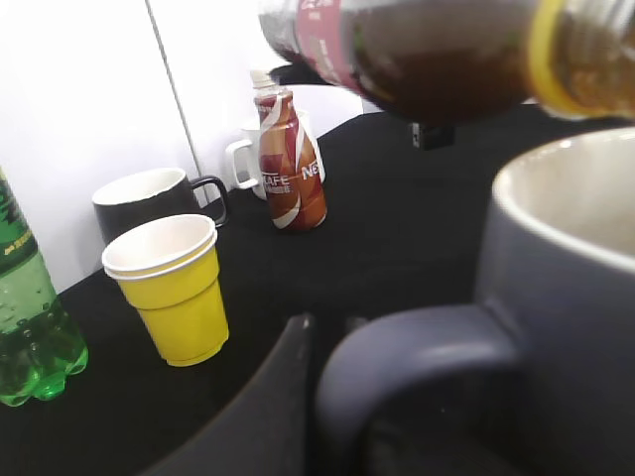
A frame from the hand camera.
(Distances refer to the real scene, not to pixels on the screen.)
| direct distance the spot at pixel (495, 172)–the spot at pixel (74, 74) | 0.429 metres |
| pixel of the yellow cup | (168, 289) |
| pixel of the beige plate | Not in this picture |
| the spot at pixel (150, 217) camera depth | 0.405 metres |
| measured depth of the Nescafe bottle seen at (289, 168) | 0.457 metres |
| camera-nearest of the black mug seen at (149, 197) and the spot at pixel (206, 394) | The spot at pixel (206, 394) |
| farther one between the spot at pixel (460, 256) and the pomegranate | Not in view |
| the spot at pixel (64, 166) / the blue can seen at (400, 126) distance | Not in this picture |
